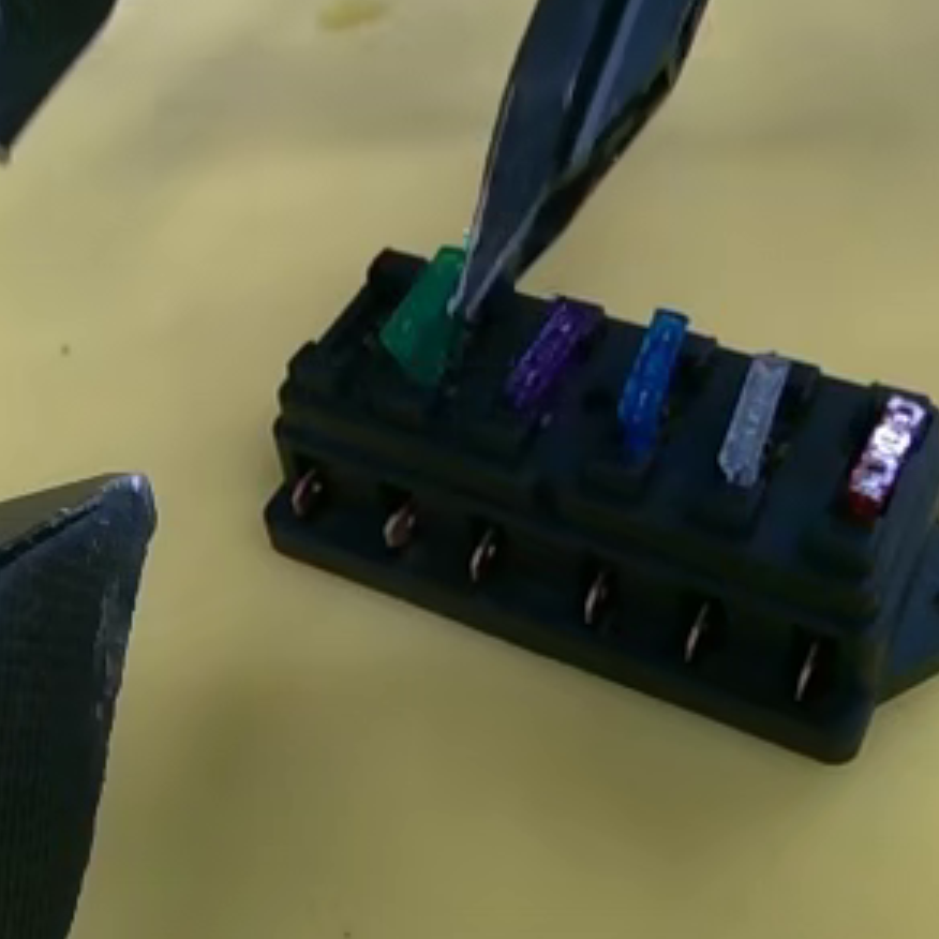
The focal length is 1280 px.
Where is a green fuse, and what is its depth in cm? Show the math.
Pixel: (416, 336)
Edge pixels: (413, 380), (424, 268)
Size in pixels = √((424 − 413)² + (380 − 268)²) = 113 px
True size ≈ 1.6 cm
Depth = focal length × true size / size in pixels = 1280 × 1.6 / 113 = 18.1 cm
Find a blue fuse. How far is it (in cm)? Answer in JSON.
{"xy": [644, 393], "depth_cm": 16.4}
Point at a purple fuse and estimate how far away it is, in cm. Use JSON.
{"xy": [574, 319], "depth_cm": 17.8}
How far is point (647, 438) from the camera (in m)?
0.164
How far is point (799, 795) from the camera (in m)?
0.164
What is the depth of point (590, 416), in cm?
17.2
